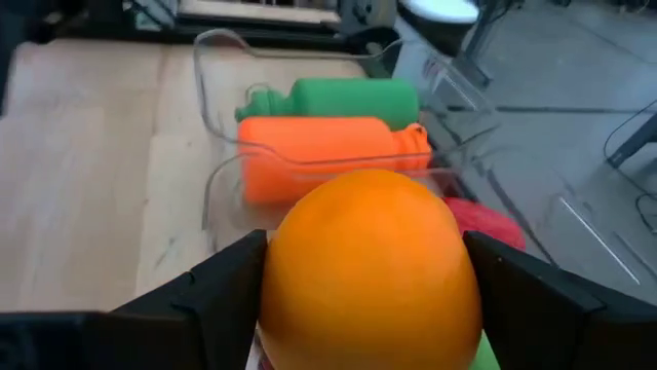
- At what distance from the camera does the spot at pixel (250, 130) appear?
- 0.262 m
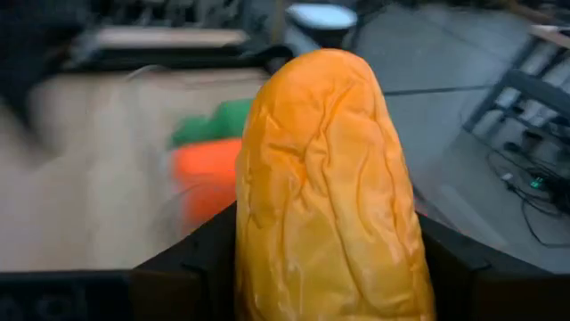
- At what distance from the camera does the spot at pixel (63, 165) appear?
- 0.317 m
